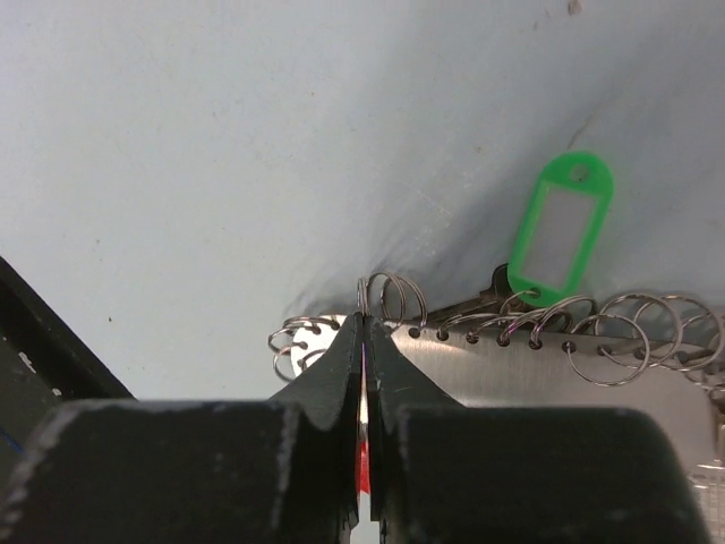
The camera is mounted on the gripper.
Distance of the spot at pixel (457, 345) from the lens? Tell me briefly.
The estimated depth of the spot at pixel (457, 345) from the camera is 15.5 cm.
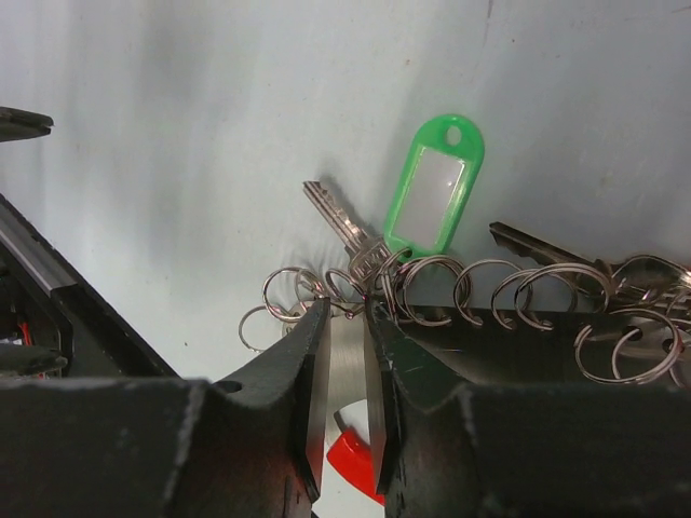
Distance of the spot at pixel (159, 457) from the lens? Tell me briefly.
The estimated depth of the spot at pixel (159, 457) from the camera is 3.1 cm.
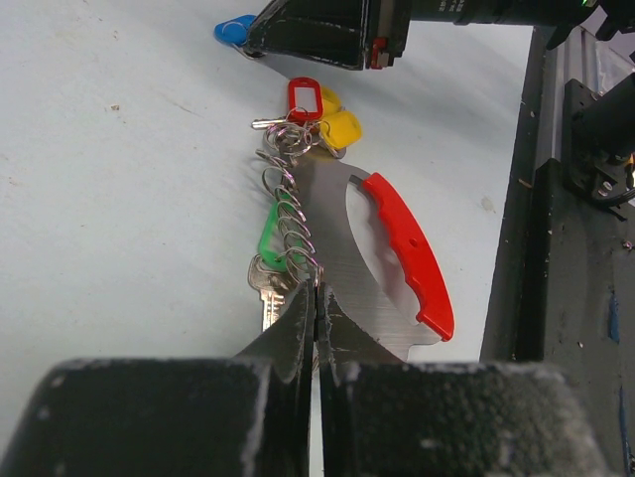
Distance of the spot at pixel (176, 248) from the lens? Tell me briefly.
The estimated depth of the spot at pixel (176, 248) from the camera is 18.6 cm.
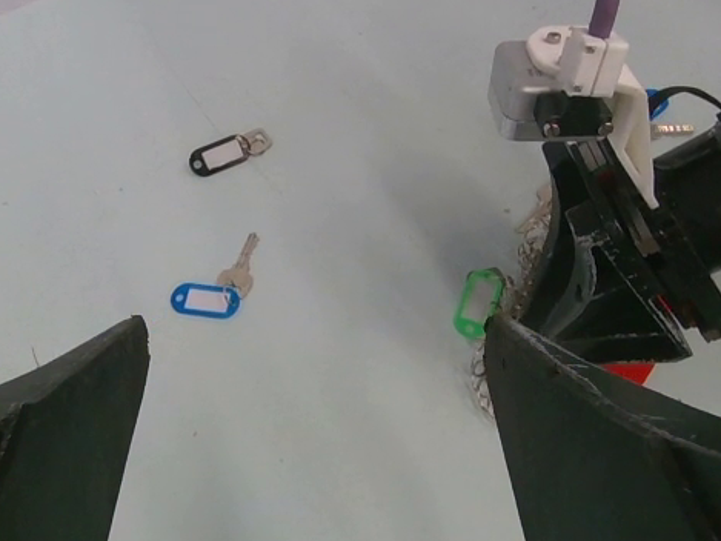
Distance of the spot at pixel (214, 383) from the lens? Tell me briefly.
The estimated depth of the spot at pixel (214, 383) from the camera is 37.6 cm.
